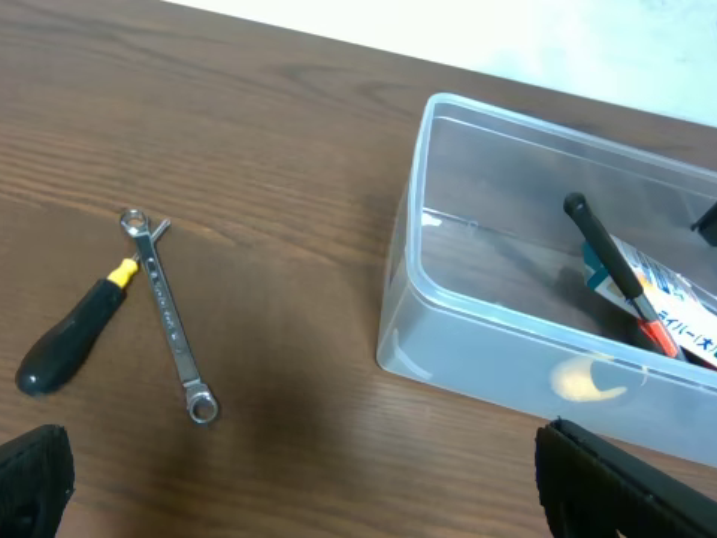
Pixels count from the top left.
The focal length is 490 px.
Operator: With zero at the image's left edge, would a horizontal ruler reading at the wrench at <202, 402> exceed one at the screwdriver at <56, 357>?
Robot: yes
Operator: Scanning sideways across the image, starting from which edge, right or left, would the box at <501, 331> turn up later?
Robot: left
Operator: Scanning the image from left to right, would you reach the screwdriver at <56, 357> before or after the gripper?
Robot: before
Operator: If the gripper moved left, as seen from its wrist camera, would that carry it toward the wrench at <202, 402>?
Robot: yes
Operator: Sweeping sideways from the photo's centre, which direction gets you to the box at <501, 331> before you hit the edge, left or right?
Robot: right
